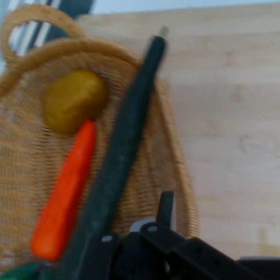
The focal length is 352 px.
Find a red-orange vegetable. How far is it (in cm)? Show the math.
Pixel: (64, 192)
Edge pixels: (42, 258), (95, 123)
Apparent span = sqrt((95 - 42)**2 + (258 - 123)**2) = 145 px
Actual span ~ 17.2 cm
Depth = focal length * actual span / apparent span = 352 * 17.2 / 145 = 41.8 cm
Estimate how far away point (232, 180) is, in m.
0.418
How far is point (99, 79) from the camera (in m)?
0.446
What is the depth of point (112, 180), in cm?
38.0
